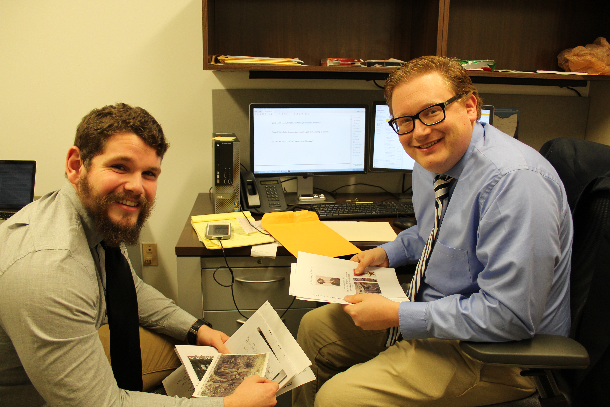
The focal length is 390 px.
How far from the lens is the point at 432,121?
3.20 ft

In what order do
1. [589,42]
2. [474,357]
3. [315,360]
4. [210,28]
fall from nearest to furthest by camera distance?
[474,357] < [315,360] < [210,28] < [589,42]

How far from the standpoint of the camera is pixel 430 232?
1.18m

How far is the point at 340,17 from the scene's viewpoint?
176 centimetres

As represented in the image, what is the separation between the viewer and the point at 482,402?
0.93 m

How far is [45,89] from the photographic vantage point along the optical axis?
1.78 m

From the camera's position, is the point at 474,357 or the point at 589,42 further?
the point at 589,42

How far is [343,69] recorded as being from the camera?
60.7 inches

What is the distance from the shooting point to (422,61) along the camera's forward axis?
101 cm

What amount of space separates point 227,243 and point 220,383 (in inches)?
17.7

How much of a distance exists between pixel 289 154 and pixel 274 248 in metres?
0.59

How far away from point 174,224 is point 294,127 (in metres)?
0.81

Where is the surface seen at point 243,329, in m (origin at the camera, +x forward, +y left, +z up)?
(1.07, 0.17, -0.34)

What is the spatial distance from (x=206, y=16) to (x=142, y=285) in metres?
1.00

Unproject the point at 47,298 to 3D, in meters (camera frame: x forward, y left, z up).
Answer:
(0.70, 0.46, -0.17)

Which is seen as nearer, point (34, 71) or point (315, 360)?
point (315, 360)

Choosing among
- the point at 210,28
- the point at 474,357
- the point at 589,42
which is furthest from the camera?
the point at 589,42

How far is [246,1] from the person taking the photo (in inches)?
67.0

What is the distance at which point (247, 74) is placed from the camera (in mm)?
1804

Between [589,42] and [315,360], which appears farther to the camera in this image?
[589,42]

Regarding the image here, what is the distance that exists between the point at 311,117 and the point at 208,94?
0.51 meters

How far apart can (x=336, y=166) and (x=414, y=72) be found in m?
0.80

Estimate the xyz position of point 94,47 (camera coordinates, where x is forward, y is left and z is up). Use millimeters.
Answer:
(1749, 940, 695)
